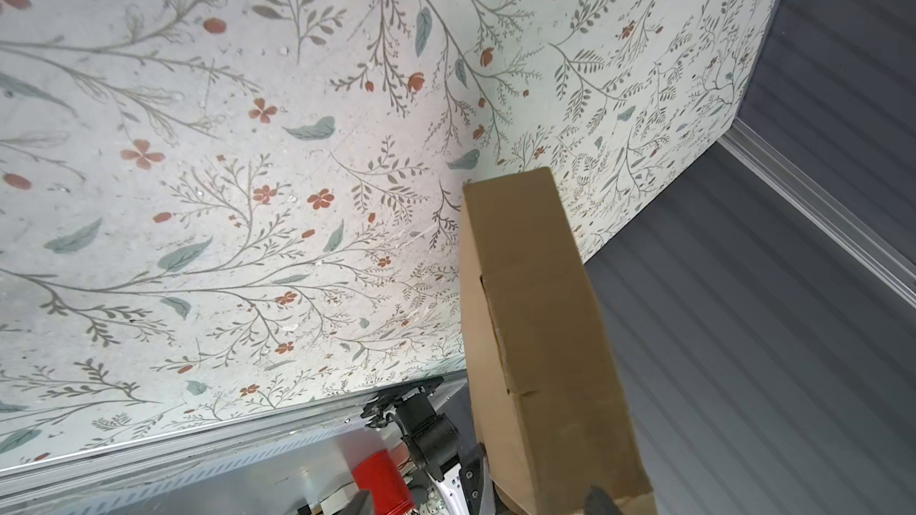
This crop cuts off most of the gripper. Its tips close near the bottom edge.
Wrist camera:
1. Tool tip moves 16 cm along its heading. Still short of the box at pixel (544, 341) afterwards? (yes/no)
No.
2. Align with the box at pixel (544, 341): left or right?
Confirmed: right.
